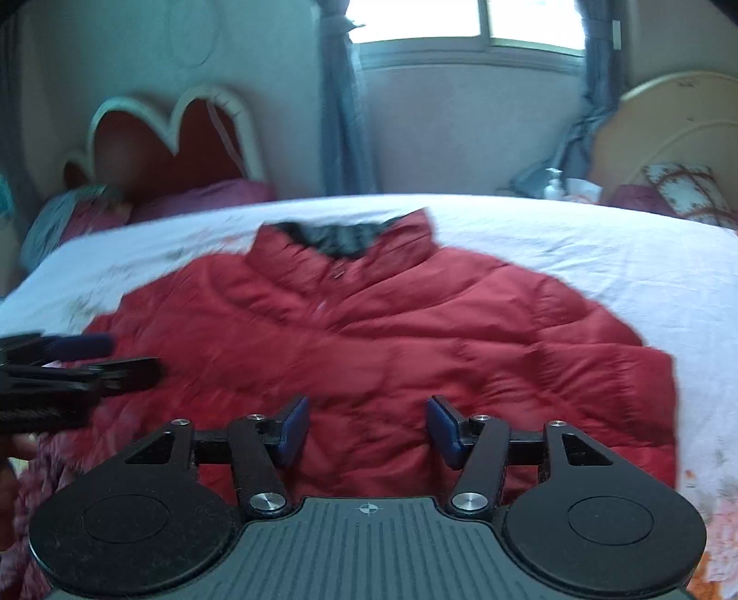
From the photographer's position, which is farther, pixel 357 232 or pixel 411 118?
pixel 411 118

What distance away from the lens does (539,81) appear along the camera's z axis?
2.915 ft

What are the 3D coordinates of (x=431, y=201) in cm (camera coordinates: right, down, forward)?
(8.1, -15.0, 41.9)

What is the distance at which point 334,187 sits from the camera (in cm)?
116.9

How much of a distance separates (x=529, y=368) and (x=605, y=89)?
1180 mm

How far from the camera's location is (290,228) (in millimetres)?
347

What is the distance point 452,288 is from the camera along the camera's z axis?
0.254m

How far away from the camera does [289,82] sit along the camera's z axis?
1047 millimetres

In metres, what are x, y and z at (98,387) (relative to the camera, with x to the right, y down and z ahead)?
(-0.128, 0.032, 0.127)

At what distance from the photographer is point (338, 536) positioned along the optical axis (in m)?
0.050

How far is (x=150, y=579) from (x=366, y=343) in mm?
195

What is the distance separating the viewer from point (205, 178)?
4.262 ft

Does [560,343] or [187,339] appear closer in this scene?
[560,343]

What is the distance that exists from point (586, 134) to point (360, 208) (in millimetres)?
1012

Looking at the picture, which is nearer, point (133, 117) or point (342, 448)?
point (342, 448)

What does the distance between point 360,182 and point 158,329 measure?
101.2cm

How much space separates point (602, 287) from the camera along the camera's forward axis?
0.870 ft
